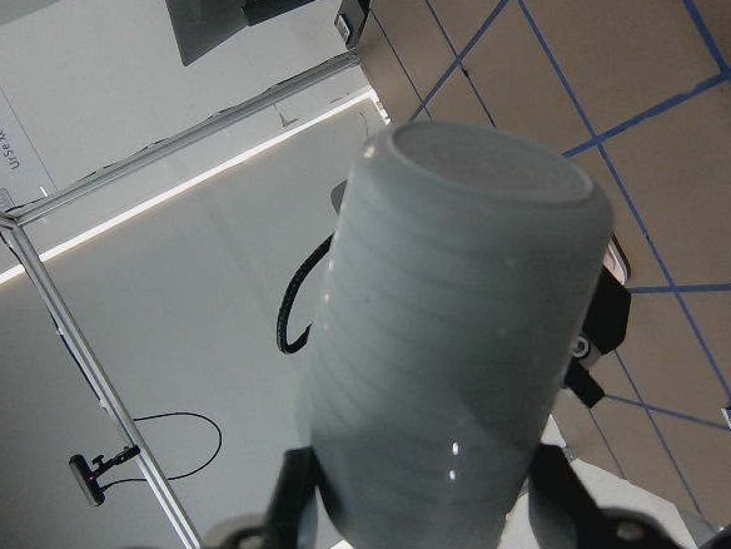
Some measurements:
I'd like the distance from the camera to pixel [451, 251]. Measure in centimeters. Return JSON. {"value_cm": 11.4}
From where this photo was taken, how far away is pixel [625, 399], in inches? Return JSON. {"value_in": 44.1}
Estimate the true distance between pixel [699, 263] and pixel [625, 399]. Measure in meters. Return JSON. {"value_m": 0.457}
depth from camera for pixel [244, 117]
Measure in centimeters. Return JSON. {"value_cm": 145.3}
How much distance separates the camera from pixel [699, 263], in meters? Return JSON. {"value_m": 0.747}
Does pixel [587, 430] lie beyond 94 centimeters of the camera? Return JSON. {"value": true}
